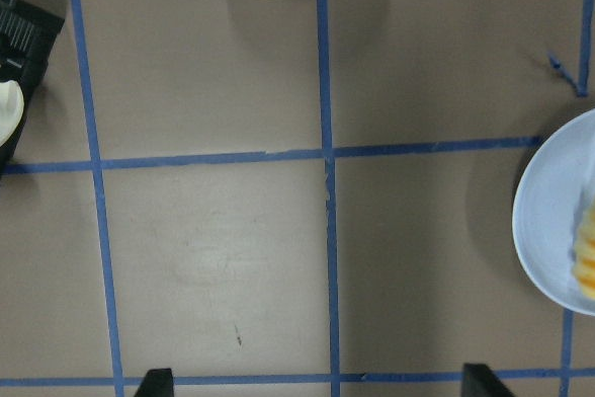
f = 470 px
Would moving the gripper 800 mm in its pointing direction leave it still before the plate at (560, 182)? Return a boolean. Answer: false
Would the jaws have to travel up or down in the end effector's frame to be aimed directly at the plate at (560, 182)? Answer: up
